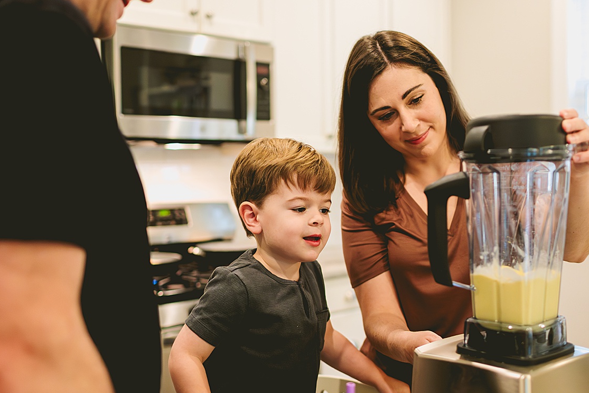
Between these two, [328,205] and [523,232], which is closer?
[523,232]

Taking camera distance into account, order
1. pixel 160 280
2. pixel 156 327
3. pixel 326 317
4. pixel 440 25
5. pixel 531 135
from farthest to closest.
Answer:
pixel 440 25 > pixel 160 280 > pixel 326 317 > pixel 531 135 > pixel 156 327

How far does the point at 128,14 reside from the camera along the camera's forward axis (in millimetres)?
2476

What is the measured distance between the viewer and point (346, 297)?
293cm

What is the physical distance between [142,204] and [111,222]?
70mm

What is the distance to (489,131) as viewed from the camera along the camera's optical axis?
784 mm

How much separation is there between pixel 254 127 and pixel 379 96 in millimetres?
1456

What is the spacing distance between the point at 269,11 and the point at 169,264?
51.4 inches

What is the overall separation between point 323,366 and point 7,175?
2.53m

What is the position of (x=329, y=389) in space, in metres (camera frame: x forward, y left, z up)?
(1.34, -0.08, -0.45)

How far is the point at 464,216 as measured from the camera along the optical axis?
1403 mm

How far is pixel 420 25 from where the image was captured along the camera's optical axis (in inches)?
141

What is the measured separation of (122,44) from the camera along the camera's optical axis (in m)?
2.42

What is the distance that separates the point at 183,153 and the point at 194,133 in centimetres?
42

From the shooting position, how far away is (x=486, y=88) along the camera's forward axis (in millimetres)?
3576

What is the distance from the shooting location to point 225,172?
3143 mm

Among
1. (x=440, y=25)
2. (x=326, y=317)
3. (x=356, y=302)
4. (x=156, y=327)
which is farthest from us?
(x=440, y=25)

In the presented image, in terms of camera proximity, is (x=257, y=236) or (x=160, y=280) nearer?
(x=257, y=236)

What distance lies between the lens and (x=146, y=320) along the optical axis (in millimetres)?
630

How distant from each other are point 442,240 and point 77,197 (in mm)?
541

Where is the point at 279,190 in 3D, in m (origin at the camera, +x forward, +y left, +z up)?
(1.15, 0.03, 0.01)

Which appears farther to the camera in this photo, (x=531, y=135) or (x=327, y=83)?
(x=327, y=83)

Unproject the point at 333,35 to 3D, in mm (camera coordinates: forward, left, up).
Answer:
(3165, -208, 862)
